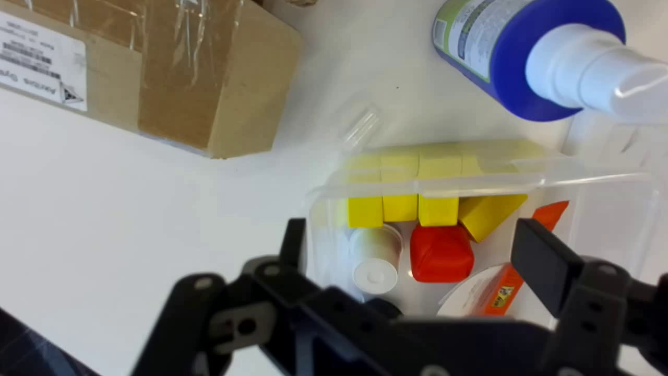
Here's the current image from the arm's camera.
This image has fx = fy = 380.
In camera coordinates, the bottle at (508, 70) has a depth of 154 millimeters.
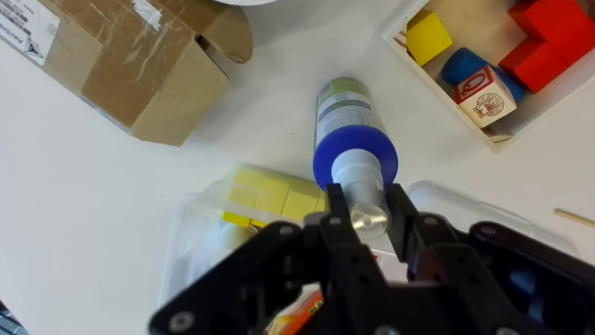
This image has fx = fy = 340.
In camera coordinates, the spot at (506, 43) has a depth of 292 millimeters.
